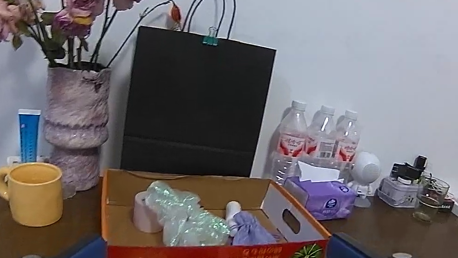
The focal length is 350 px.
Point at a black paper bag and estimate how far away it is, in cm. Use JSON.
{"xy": [195, 98], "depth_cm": 62.8}
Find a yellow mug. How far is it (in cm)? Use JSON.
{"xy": [30, 188], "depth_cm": 48.1}
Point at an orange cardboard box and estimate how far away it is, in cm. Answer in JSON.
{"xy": [136, 255], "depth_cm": 40.7}
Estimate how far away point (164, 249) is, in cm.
41.5
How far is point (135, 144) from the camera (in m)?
0.632
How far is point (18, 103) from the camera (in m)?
0.680
